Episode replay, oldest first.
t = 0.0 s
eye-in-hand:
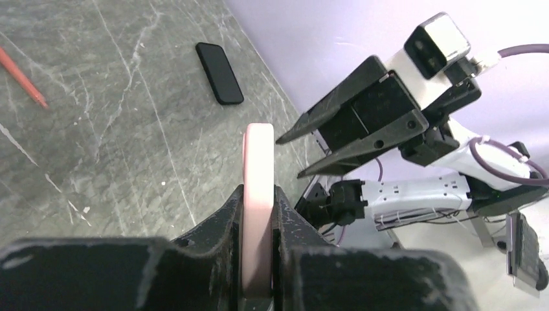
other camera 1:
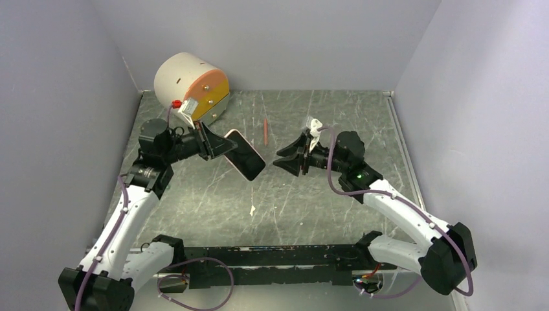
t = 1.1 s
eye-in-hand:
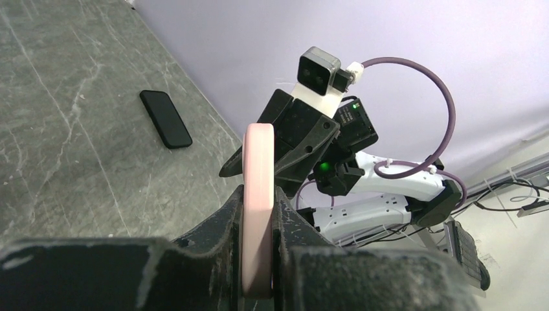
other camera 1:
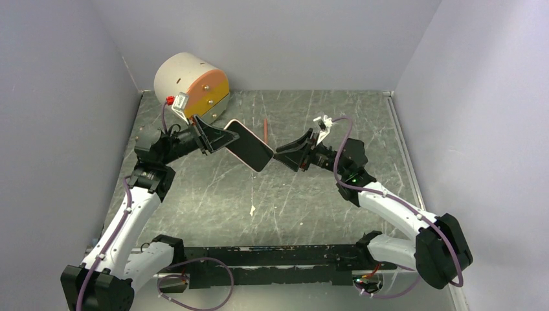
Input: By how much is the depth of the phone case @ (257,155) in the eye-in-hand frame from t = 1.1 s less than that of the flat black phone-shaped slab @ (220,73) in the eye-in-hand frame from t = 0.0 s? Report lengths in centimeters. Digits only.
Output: 52
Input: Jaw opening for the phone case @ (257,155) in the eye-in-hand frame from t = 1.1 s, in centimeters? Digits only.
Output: 1
